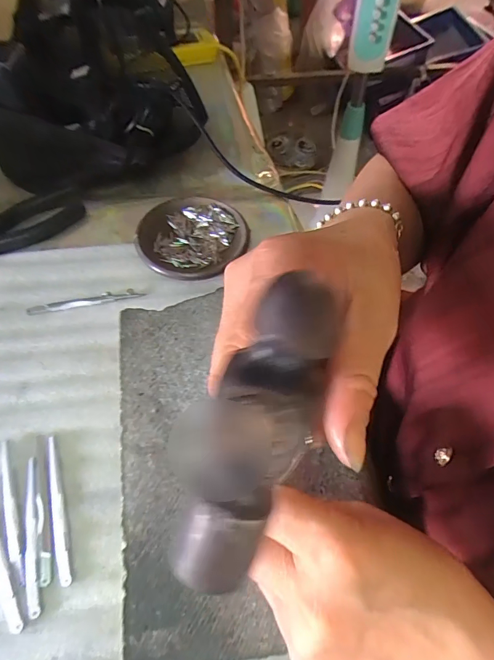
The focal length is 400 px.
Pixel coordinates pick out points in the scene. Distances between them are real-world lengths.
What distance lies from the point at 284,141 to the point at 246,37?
1.120ft

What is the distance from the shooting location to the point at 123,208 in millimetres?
461

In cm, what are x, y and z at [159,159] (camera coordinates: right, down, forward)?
(-10.6, -20.5, 48.2)

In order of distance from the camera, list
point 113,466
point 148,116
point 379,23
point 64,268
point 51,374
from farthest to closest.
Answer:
point 379,23 → point 148,116 → point 64,268 → point 51,374 → point 113,466

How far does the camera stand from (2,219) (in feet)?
1.38

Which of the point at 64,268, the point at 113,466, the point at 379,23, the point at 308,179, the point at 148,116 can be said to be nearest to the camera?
the point at 113,466

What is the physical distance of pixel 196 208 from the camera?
445mm

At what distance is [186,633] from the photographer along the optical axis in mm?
212

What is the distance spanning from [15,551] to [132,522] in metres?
0.10

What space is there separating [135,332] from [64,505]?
135 millimetres

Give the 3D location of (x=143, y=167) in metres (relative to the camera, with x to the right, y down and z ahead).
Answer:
(-0.123, -0.193, 0.476)

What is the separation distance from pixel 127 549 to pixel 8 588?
0.338 ft

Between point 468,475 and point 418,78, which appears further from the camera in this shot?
point 418,78

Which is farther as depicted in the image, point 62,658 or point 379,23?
point 379,23

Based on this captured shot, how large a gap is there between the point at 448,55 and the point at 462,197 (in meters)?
1.48

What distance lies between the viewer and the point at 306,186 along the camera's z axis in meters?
1.26

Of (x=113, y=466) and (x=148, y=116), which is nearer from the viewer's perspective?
(x=113, y=466)

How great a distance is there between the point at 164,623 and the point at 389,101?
5.282 ft

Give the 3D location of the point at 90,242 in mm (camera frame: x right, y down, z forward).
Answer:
(-172, -96, 438)

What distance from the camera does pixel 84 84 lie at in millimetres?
501

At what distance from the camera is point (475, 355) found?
211 mm

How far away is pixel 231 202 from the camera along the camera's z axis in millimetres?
476

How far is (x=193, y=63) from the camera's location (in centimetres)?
65.6
